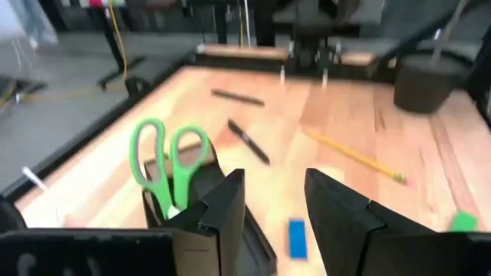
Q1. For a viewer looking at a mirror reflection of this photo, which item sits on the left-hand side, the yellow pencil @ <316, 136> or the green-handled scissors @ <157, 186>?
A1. the yellow pencil

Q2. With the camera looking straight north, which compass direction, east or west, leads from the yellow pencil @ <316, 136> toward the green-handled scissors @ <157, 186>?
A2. west

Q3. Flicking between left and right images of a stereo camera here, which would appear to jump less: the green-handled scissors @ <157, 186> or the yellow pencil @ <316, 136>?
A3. the yellow pencil

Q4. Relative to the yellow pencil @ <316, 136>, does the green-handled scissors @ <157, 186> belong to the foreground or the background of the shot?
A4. the foreground

